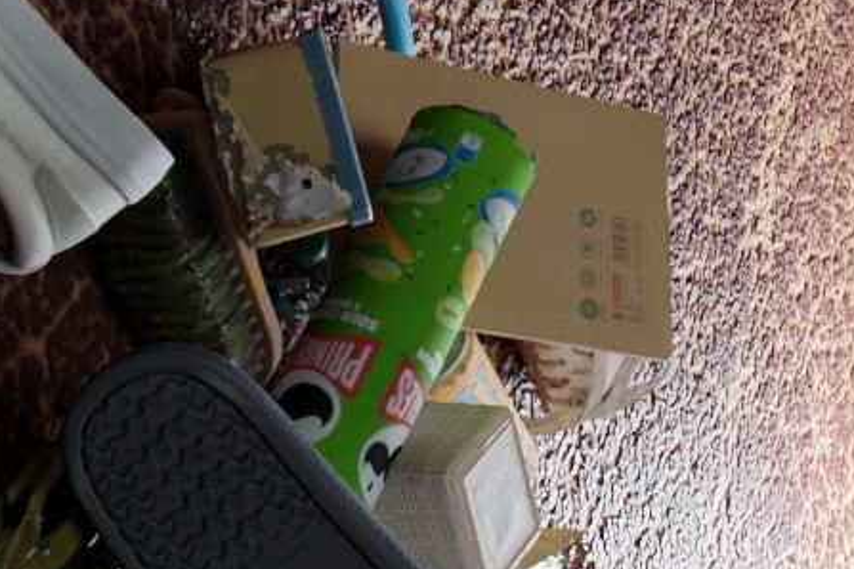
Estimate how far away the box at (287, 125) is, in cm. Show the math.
Edges: (260, 45), (310, 235)
Real span parallel to the image plane: about 9.0 cm
Apparent span = sqrt((310 - 260)^2 + (235 - 45)^2) = 196 px
Focal length: about 1750 px
Depth = focal length * real span / apparent span = 1750 * 9.0 / 196 = 80.4 cm
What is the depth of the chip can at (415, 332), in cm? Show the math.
Edges: (494, 115), (323, 458)
Real span parallel to the image plane: about 18.3 cm
Apparent span = sqrt((494 - 323)^2 + (458 - 115)^2) = 383 px
Depth = focal length * real span / apparent span = 1750 * 18.3 / 383 = 83.6 cm
